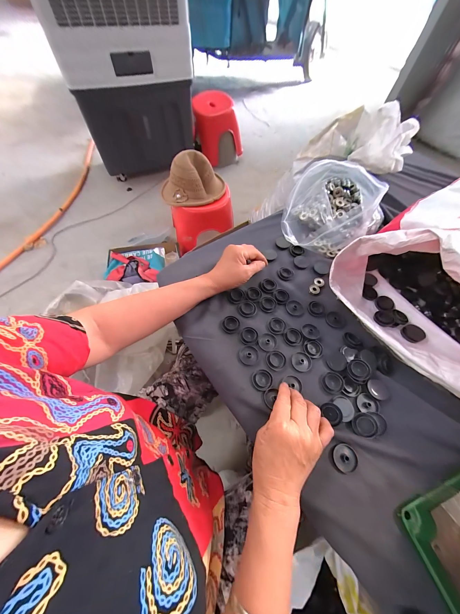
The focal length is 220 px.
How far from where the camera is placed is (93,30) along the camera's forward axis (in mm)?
857

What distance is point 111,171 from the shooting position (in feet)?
4.096

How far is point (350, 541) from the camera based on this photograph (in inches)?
10.37

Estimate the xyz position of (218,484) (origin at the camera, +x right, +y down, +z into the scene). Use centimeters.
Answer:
(-2.3, 34.4, 42.4)

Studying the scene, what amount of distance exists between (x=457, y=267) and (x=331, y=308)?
0.181 m

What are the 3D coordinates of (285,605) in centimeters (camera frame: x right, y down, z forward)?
(5.3, 28.9, 21.1)

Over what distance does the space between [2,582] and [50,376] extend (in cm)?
17.4

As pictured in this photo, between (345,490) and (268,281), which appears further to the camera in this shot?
(268,281)

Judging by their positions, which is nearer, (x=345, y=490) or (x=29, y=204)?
(x=345, y=490)

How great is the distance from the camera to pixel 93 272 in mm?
1058

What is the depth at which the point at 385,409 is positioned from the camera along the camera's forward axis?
34.2 centimetres

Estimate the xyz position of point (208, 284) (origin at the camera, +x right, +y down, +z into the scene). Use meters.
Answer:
(-0.039, -0.040, 0.389)

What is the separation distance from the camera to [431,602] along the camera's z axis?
0.793 ft

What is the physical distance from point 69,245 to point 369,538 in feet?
4.717

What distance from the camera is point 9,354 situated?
0.720 feet

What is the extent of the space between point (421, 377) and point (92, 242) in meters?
1.368

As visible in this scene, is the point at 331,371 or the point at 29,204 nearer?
the point at 331,371

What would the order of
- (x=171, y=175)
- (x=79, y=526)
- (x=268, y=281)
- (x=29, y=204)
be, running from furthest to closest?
(x=29, y=204) → (x=171, y=175) → (x=268, y=281) → (x=79, y=526)

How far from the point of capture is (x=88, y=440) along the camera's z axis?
0.209 meters

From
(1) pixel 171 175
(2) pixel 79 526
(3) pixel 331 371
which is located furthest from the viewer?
(1) pixel 171 175

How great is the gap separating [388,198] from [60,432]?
2.825 ft

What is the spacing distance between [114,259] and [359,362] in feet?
3.130

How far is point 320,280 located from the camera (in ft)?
1.525
